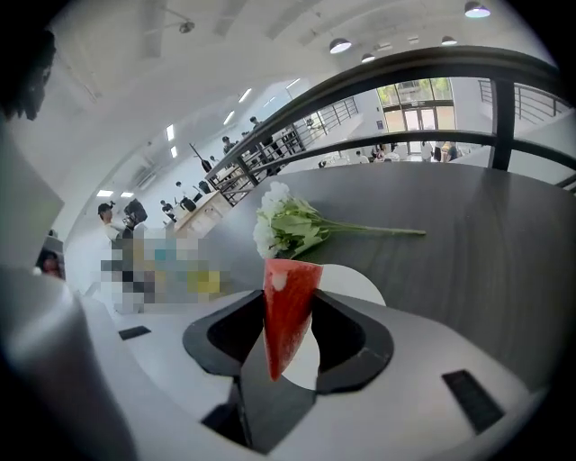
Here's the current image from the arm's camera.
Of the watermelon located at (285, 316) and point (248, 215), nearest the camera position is the watermelon located at (285, 316).
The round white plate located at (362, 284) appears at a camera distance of 15 cm.
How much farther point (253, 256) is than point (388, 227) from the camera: 12 cm.
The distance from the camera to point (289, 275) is 8 cm.
